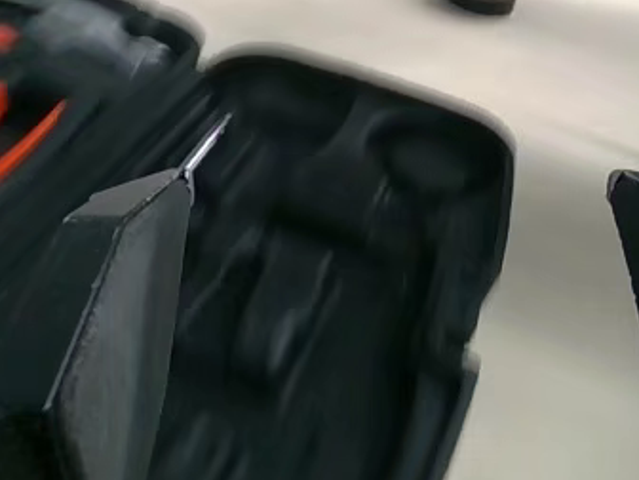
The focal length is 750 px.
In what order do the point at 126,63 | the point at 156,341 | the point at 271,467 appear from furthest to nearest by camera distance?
1. the point at 126,63
2. the point at 271,467
3. the point at 156,341

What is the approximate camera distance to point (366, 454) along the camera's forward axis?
207 mm

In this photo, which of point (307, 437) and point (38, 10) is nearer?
point (307, 437)

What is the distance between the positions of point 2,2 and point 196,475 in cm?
24.4

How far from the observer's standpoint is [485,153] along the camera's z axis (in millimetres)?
305

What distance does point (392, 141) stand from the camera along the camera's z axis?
0.310 metres

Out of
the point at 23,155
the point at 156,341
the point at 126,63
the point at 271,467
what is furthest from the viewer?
the point at 126,63

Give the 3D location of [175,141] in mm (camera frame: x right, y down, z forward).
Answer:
(-53, -37, 279)

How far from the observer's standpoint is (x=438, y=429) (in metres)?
0.207

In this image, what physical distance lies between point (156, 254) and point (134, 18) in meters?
0.277

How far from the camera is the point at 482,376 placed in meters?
0.245

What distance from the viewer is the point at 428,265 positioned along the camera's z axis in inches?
10.21

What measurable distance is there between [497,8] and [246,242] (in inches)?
11.18

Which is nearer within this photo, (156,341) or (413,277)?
(156,341)

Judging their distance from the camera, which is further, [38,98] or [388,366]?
[38,98]

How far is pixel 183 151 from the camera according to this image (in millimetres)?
278

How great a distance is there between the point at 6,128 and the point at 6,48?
44 mm

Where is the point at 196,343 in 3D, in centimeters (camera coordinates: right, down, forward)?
(-3.6, 3.0, 22.3)

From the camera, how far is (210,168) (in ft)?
0.908

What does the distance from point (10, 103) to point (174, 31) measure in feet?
0.280

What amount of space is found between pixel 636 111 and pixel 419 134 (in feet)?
0.507

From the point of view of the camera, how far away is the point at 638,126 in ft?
1.258

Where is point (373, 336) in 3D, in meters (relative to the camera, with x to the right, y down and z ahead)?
(0.017, 0.030, 0.237)
